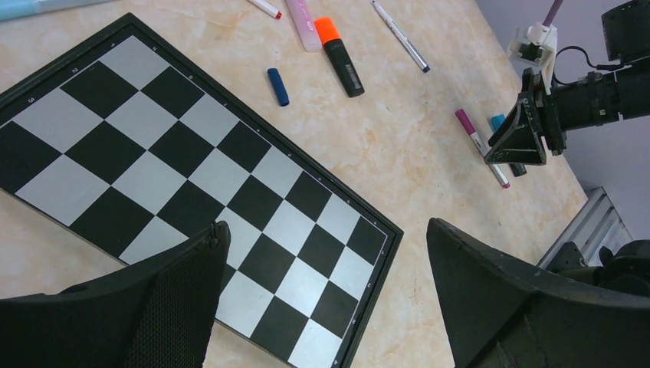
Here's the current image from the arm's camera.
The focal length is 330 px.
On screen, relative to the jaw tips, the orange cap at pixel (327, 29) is higher.
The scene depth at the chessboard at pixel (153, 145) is 25 cm.
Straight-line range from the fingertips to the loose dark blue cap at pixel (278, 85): 25 cm.
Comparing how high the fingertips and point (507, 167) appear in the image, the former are lower.
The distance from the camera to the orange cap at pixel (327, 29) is 41 cm.
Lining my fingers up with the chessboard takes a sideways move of 13 cm left.
